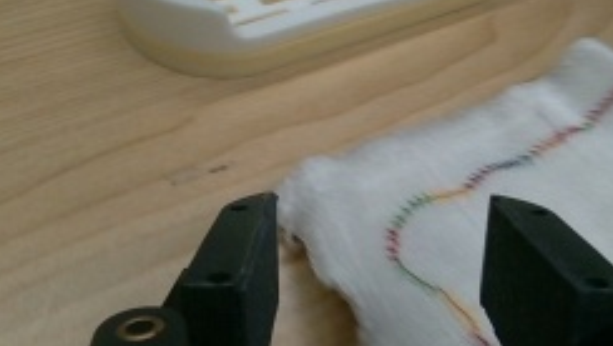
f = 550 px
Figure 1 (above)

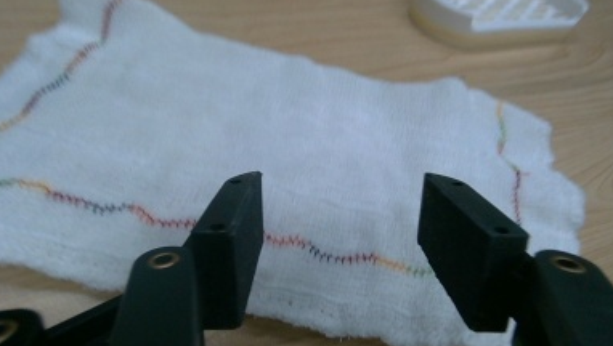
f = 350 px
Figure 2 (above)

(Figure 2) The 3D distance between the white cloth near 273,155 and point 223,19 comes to eleven centimetres.
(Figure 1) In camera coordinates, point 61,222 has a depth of fourteen centimetres.
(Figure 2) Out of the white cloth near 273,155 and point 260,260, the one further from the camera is the white cloth near 273,155.
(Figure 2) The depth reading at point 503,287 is seven centimetres.
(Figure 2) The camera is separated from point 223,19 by twenty-one centimetres.
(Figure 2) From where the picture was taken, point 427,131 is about eighteen centimetres away.
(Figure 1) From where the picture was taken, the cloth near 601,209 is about fifteen centimetres away.
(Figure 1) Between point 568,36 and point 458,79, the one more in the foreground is point 458,79.
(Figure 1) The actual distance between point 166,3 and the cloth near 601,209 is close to fourteen centimetres.
